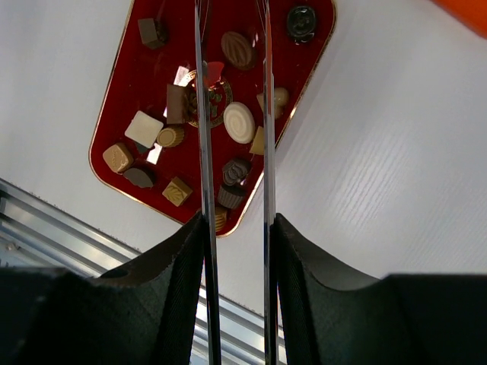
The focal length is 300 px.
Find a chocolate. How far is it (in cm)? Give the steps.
Position in the image: (239, 52)
Endpoints: (222, 35), (253, 66)
Apparent size = sqrt((253 - 222)^2 + (66 - 35)^2) = 44 px
Real size ≈ 3.6 cm
Distance = focal length * real size / apparent size = 300 * 3.6 / 44 = 24.5 cm
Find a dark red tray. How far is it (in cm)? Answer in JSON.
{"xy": [142, 70], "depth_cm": 28.2}
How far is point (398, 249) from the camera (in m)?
0.283
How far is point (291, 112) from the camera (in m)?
0.250
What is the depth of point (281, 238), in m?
0.109
